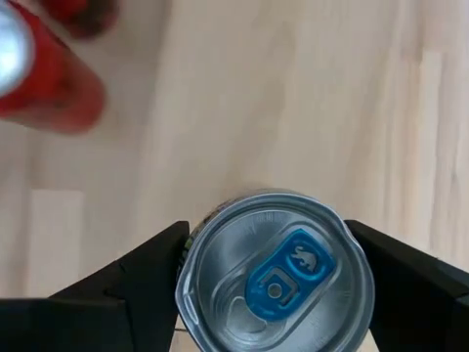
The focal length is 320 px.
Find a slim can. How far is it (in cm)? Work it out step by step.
Location: (276, 288)
Endpoints: (181, 270), (370, 270)
Span in the image = 370 − 181 = 189 px
True span ≈ 4.7 cm
Depth = focal length × true span / span in the image = 320 × 4.7 / 189 = 8.0 cm
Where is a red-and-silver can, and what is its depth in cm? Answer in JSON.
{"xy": [6, 69], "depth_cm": 16.0}
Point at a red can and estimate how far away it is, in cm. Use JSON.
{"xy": [87, 16], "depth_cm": 27.7}
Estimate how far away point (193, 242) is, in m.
0.081
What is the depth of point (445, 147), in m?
0.330
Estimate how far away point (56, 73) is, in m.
0.187
